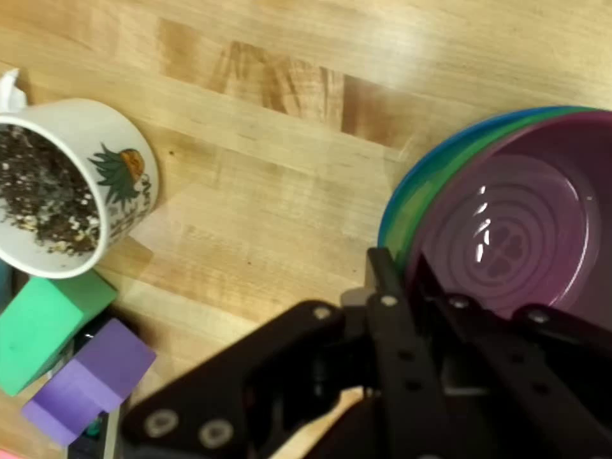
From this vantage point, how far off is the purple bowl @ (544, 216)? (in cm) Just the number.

20.2

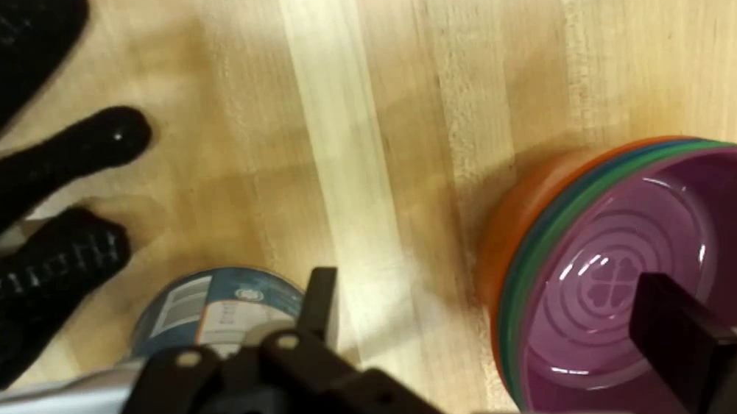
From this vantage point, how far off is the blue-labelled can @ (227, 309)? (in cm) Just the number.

17.8

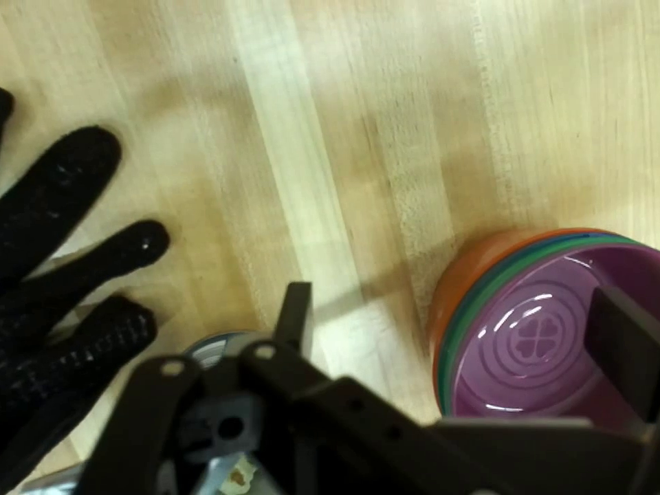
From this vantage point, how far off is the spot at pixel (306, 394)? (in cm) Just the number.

9.2

